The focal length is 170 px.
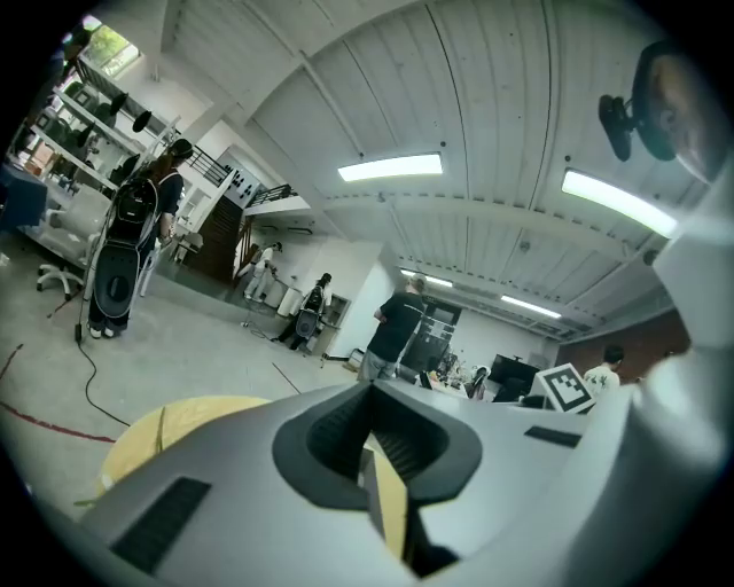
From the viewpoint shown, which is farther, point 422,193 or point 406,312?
point 422,193

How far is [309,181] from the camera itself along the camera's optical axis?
9.192 ft

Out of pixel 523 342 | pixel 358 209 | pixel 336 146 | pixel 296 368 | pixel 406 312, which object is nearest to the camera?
pixel 406 312

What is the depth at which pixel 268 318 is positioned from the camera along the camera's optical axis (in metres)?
3.174

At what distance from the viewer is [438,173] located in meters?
1.283

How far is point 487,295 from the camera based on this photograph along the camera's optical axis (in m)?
3.674

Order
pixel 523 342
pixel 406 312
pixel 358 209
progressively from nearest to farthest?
pixel 406 312
pixel 358 209
pixel 523 342

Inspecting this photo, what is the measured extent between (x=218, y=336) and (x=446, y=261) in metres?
4.214

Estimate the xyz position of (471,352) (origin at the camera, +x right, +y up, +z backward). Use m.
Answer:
(2.750, -1.506, -3.956)

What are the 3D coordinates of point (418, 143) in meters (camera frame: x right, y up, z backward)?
(0.543, 1.589, -1.423)

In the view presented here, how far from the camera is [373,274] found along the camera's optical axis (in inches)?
149.73

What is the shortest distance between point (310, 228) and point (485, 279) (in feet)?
15.308

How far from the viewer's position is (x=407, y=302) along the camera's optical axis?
162.9 centimetres

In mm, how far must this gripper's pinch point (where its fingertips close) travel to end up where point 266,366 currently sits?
2375

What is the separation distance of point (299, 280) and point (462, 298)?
14.615 ft

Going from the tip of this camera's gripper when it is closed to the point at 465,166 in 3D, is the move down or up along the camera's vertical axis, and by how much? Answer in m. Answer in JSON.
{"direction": "up", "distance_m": 1.402}

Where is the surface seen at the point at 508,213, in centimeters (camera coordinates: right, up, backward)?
(162.8, 93.0, -153.1)

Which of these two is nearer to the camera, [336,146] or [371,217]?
[336,146]

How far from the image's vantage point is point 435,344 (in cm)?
451.2

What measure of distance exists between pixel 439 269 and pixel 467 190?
2.242m

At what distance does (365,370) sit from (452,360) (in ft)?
6.019

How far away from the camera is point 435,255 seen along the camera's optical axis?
3.410m

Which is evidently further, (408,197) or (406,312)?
(408,197)

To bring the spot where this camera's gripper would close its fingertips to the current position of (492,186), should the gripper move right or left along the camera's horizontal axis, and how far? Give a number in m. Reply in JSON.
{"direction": "right", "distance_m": 1.365}

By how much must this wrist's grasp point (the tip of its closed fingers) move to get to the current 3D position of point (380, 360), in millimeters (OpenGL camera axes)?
(123, -568, -1451)

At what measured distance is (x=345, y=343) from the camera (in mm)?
3706

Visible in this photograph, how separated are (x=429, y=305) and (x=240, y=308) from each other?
469.2 centimetres
